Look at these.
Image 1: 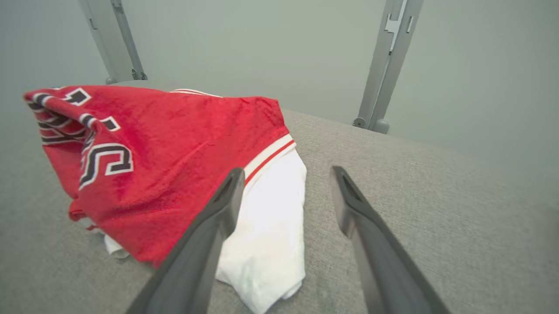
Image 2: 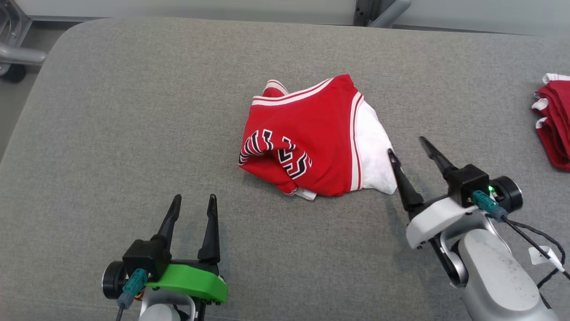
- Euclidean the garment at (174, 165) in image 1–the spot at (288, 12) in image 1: 59 centimetres
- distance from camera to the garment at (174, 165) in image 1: 16 centimetres
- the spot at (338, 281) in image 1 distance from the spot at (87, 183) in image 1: 18 centimetres
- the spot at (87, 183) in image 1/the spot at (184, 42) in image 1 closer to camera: the spot at (87, 183) in image 1
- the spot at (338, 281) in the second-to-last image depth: 15 centimetres
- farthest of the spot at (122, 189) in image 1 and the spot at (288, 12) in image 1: the spot at (288, 12) in image 1
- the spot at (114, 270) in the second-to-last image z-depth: 16 centimetres
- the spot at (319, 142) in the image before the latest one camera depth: 29 centimetres
